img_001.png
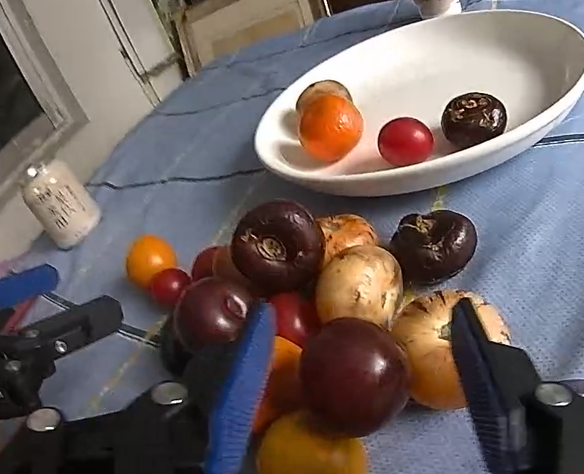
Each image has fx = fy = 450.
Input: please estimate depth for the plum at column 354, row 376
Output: Around 12.2 centimeters.
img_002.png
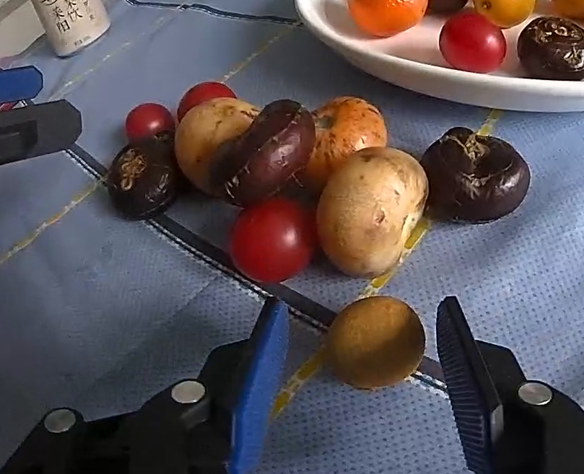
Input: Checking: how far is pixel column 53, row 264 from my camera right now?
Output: I'd estimate 19.7 centimeters.
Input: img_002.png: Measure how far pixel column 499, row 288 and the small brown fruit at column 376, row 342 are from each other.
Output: I get 5.2 centimeters.
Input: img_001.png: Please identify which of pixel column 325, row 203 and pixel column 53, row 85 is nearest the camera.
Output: The closer one is pixel column 325, row 203.
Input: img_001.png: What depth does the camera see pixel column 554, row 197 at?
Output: I'd estimate 19.9 centimeters.
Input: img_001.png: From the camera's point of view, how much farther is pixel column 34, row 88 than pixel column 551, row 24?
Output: 102.6 centimeters more distance.
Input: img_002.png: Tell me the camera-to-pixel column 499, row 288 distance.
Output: 13.8 centimeters from the camera.
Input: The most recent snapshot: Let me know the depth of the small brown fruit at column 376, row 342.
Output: The camera is 11.8 centimeters from the small brown fruit at column 376, row 342.
